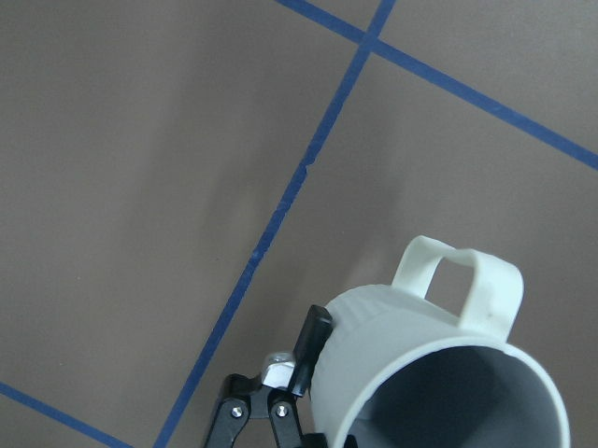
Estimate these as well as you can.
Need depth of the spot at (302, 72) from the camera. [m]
Roughly 0.325 m
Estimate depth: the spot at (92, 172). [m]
Roughly 0.342 m
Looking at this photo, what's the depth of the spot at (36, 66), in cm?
Roughly 33.1 cm
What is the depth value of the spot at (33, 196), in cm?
Roughly 34.6 cm
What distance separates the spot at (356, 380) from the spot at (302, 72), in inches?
Roughly 9.6 in
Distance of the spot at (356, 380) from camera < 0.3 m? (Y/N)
Y
